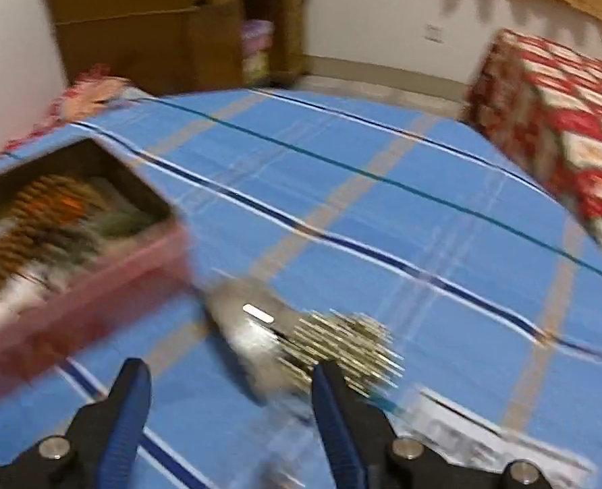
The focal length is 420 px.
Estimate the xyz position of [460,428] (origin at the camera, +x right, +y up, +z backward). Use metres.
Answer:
(0.074, -0.079, -0.162)

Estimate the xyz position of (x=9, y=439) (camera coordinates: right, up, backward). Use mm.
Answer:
(-131, -91, -141)

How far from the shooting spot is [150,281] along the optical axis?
0.194m

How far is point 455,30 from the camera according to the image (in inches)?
70.64

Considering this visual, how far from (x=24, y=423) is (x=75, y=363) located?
0.137 ft

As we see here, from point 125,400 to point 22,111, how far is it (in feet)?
4.646

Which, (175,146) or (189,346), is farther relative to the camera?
(175,146)

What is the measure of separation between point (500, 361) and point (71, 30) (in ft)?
4.819

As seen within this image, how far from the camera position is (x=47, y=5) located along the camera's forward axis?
1039 millimetres

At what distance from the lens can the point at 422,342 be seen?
0.197 metres

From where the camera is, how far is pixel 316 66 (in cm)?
214.2

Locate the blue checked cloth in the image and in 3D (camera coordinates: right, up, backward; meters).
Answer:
(373, 209), at (0.049, 0.023, -0.273)

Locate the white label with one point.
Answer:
(495, 452)

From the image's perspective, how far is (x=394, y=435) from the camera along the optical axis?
0.268 ft

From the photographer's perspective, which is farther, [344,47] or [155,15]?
[344,47]

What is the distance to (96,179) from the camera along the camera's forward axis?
29.0 centimetres

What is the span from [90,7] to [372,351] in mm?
1345

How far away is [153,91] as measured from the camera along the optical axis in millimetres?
1198

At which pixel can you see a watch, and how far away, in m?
(252, 324), 0.181 m

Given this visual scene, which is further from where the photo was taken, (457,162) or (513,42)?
(513,42)
